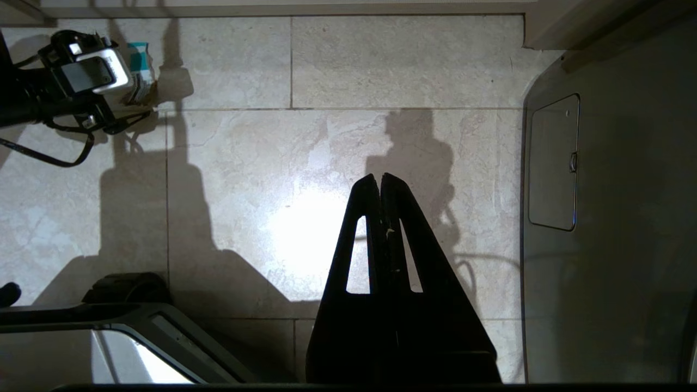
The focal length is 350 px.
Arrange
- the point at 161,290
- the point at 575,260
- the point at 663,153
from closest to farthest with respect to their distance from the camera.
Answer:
the point at 663,153
the point at 575,260
the point at 161,290

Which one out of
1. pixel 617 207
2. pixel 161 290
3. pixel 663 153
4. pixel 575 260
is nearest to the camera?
pixel 663 153

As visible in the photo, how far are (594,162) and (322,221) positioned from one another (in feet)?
1.198

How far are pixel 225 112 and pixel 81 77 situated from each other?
19.6 cm

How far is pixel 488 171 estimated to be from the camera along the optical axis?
0.550m

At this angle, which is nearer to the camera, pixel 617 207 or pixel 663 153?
pixel 663 153

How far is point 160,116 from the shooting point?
1.816 ft

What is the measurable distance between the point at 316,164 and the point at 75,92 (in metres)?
0.308

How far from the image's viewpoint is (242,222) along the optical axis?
0.557 m

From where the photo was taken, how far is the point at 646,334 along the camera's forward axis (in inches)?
12.39

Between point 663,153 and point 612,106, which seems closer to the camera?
point 663,153

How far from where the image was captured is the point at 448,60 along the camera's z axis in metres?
0.544

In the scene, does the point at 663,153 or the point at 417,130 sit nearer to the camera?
the point at 663,153

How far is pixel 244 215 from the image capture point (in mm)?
557

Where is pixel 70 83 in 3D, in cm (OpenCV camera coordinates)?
(-30.8, -12.3, 38.2)

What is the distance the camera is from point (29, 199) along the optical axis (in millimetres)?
560

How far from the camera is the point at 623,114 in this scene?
1.113 feet

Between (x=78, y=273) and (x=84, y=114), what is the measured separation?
0.958ft

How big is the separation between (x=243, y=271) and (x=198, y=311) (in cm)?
9.9

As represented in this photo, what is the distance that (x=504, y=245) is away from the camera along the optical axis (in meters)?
0.556

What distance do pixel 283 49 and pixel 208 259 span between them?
1.153 feet

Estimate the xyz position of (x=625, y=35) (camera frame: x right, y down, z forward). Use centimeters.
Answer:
(27.8, -16.2, 35.2)

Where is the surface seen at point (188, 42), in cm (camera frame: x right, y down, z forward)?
(-25.6, -24.0, 54.9)
